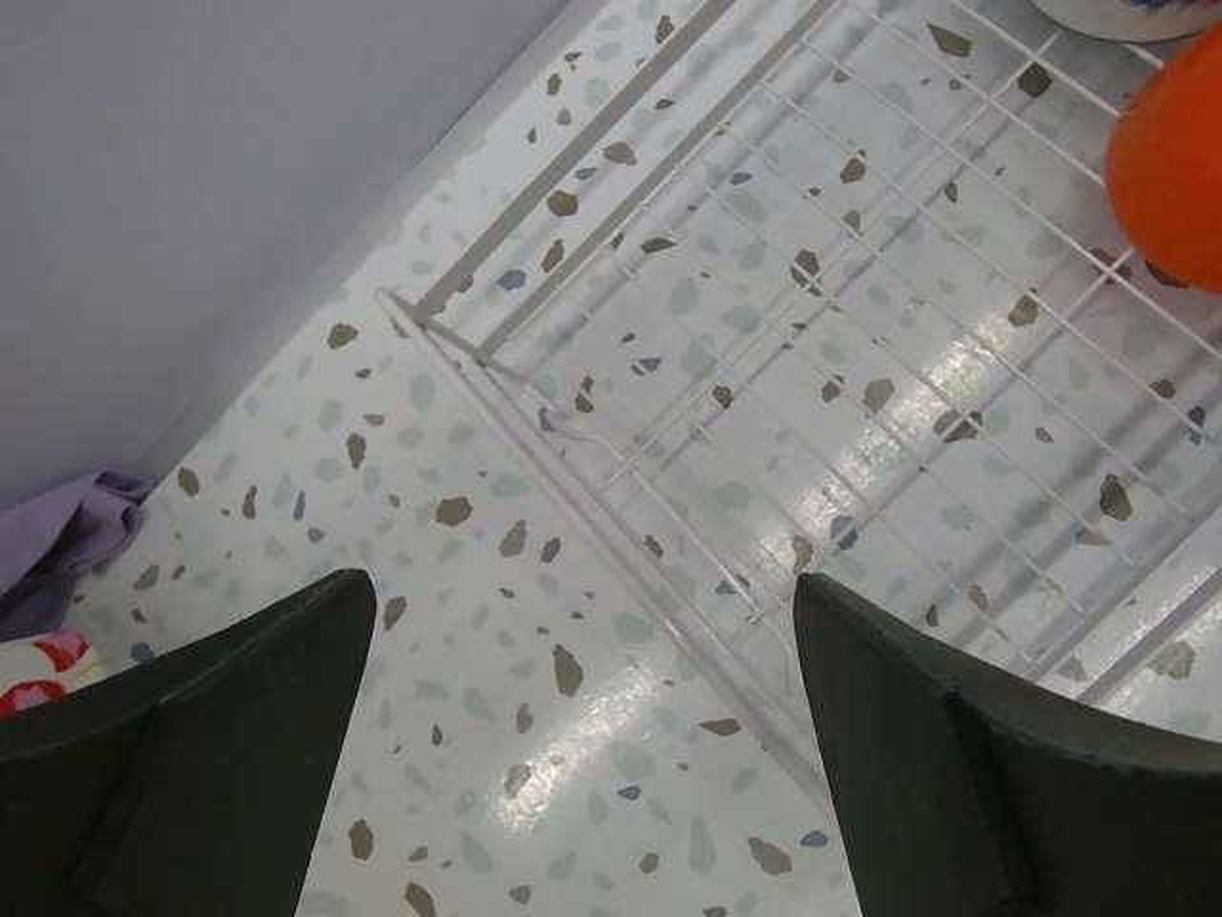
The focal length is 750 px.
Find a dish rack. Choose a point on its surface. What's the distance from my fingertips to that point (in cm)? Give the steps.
Where the fingertips would meet: pixel (581, 587), depth ≈ 14.8 cm
Dish rack: pixel (854, 339), depth ≈ 35.8 cm
Ahead = object depth - fingertip depth = 35.8 - 14.8 = 21.0 cm
Right of the fingertips ≈ 11.9 cm
Down from the fingertips ≈ -8.5 cm
Straight-line distance = √(ahead² + right² + down²) = √(21.0² + 11.9² + (-8.5)²) = 25.6 cm
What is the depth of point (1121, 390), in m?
0.326
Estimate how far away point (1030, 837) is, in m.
0.067
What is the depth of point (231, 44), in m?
0.331
